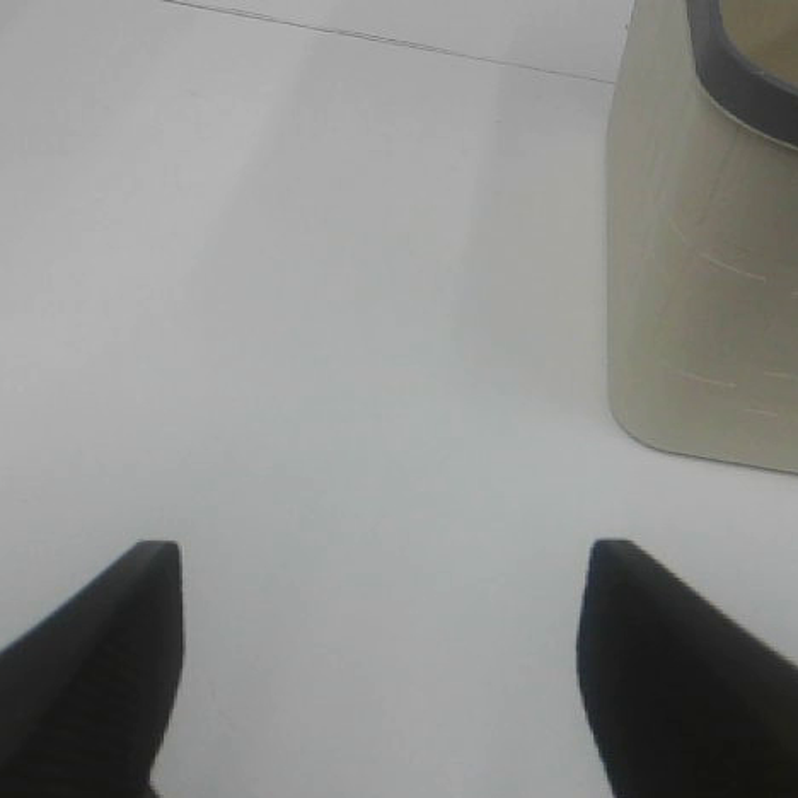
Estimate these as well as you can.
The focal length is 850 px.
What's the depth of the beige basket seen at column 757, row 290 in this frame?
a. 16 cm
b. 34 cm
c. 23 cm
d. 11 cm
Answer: b
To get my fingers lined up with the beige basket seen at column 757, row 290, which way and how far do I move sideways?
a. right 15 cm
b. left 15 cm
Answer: a
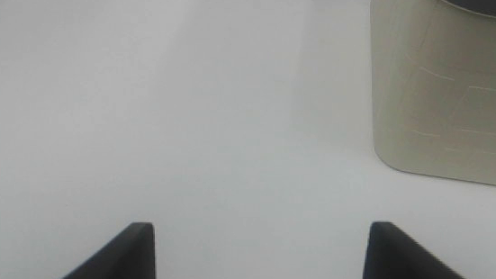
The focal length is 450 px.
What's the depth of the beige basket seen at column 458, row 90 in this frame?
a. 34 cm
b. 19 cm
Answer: a
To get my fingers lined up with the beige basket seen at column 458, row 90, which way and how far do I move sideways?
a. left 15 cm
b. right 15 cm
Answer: b
